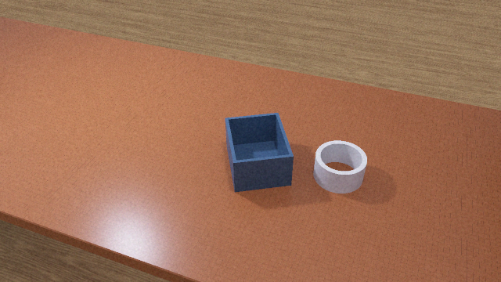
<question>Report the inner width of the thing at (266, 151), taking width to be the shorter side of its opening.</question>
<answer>roughly 9.5 centimetres</answer>
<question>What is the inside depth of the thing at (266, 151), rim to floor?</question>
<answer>roughly 6.7 centimetres</answer>
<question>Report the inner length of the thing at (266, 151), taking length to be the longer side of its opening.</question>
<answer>roughly 12.0 centimetres</answer>
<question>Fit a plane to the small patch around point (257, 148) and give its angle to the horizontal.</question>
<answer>roughly 0°</answer>
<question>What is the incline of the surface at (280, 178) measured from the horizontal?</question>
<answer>roughly 90°</answer>
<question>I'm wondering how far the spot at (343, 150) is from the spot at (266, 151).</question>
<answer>roughly 15.2 centimetres</answer>
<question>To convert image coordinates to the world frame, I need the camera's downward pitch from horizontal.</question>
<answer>roughly 40°</answer>
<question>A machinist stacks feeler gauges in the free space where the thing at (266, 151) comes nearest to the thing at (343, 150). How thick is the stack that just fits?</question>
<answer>roughly 4.7 centimetres</answer>
